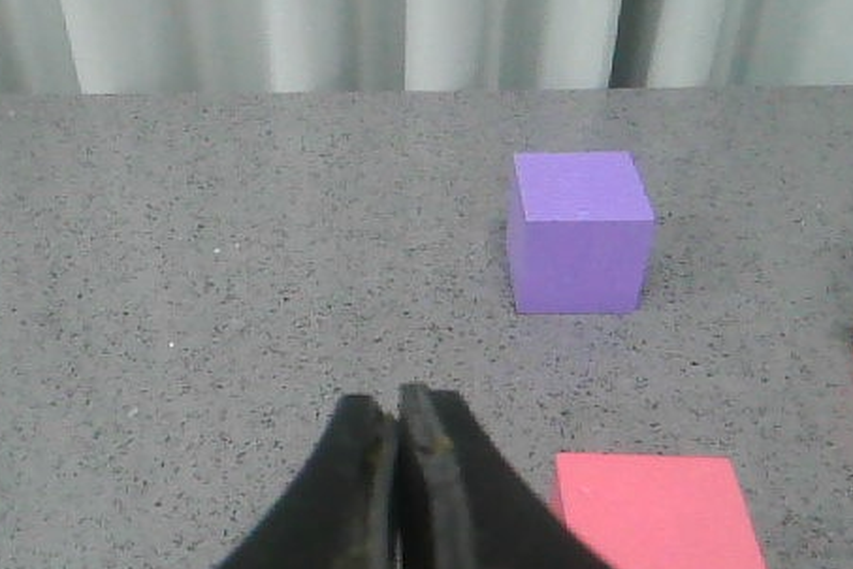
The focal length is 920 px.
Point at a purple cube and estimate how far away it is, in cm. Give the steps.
Pixel: (579, 225)
Edges: (580, 153), (580, 311)
Apparent size = 311 - 153 = 158 px
Real size: about 8.1 cm
Distance = focal length * real size / apparent size = 920 * 8.1 / 158 = 47.2 cm
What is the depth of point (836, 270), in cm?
49.2
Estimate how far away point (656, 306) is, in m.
0.472
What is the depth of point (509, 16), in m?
0.661
